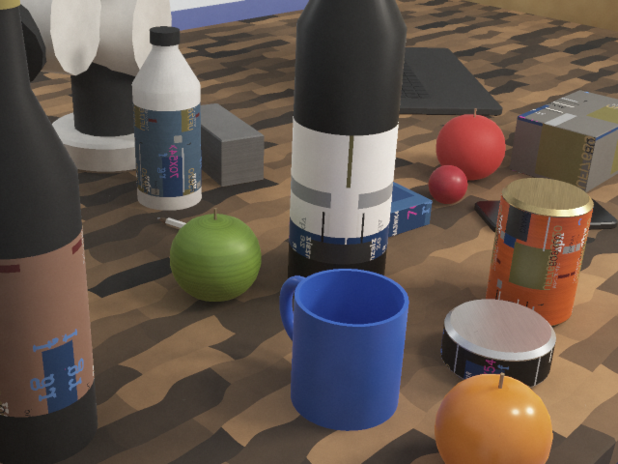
the bottle at 167,126 camera range (cm): 87.1
the surface at 109,331 camera range (cm): 70.0
the can at 497,341 camera range (cm): 64.5
the box at 569,140 camera range (cm): 99.5
the surface at 152,431 camera range (cm): 59.0
